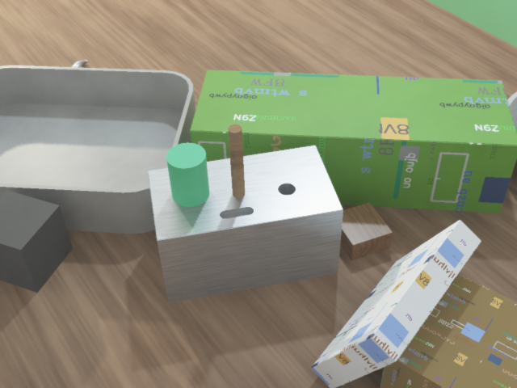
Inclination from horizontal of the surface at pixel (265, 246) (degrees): 90
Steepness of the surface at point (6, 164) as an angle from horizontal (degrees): 0
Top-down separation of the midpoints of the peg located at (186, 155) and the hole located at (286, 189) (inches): 3
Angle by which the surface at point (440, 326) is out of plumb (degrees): 90
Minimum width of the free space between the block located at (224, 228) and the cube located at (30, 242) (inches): 3
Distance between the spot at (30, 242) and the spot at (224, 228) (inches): 6
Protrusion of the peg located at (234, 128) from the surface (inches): 2
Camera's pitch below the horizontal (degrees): 43
